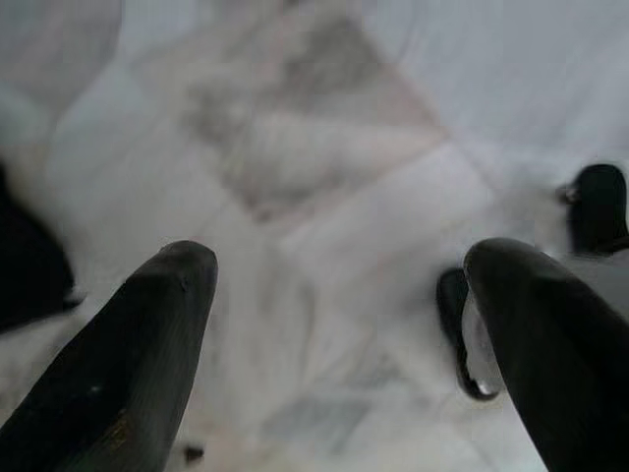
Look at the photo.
Of the two, the surface at (x=565, y=206) and the surface at (x=41, y=204), the farther is the surface at (x=41, y=204).
Measured from the camera, the farther of the surface at (x=519, y=398) and the surface at (x=326, y=389) is the surface at (x=326, y=389).
From the surface at (x=41, y=204) to the surface at (x=398, y=428) it is 0.857 m.
The surface at (x=429, y=216) sits 0.612 m from the camera.
The distance of the surface at (x=519, y=398) from the surface at (x=326, y=389) is about 0.648 m.
The surface at (x=398, y=428) is at a depth of 0.667 m.
From where the picture was taken, the surface at (x=292, y=299) is about 0.675 m away.
The surface at (x=565, y=206) and the surface at (x=429, y=216) sit about 0.190 m from each other.
